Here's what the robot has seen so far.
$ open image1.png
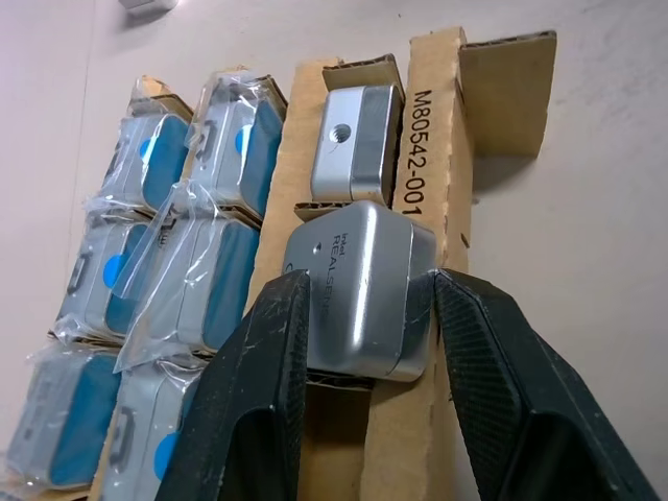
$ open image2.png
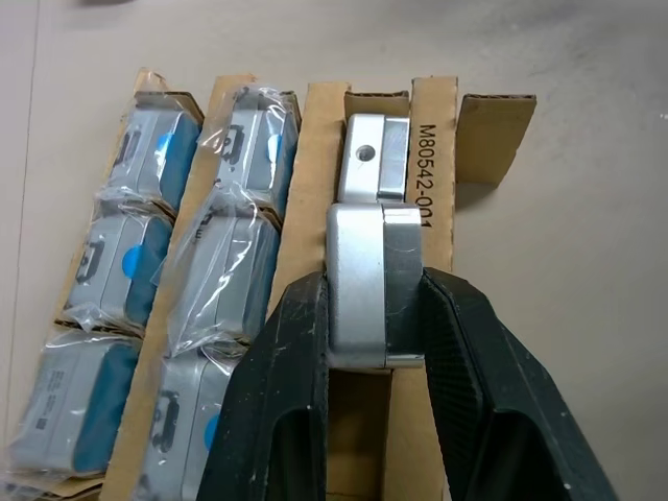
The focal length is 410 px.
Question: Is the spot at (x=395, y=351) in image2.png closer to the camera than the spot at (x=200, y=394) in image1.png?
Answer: No.

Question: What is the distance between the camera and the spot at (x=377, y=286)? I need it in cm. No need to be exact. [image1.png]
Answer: 10

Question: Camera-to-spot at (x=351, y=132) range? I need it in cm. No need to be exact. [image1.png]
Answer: 12

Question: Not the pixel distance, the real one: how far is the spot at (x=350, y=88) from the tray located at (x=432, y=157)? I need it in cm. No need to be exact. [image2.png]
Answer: 5

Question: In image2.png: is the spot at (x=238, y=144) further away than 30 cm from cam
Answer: No.

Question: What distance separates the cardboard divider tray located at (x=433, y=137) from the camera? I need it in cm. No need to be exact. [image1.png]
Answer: 12

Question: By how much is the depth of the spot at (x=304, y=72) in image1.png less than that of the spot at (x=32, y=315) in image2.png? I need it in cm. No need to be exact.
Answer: 4

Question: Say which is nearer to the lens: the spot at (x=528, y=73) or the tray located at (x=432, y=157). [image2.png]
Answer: tray located at (x=432, y=157)

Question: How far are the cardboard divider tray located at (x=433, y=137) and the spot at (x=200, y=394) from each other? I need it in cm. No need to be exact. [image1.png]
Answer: 9

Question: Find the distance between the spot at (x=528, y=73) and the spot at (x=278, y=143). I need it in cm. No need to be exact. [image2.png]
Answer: 13

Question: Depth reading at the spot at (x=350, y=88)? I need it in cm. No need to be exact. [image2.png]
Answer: 16

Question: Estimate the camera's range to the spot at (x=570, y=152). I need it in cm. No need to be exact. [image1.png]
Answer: 14

